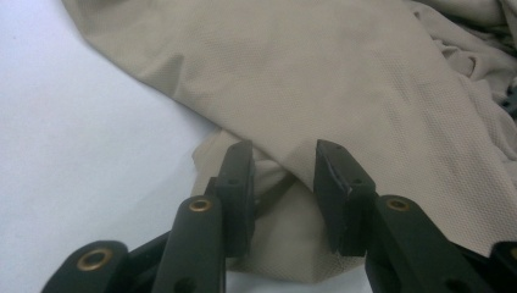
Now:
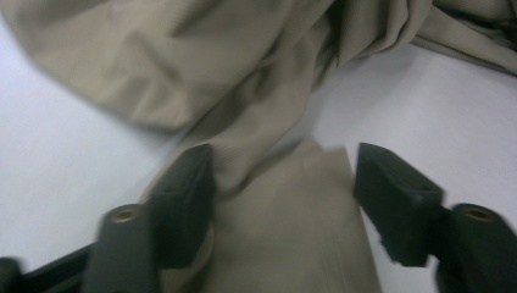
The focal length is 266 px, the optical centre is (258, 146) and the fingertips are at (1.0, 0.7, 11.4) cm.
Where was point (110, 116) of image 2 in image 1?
[151, 90]
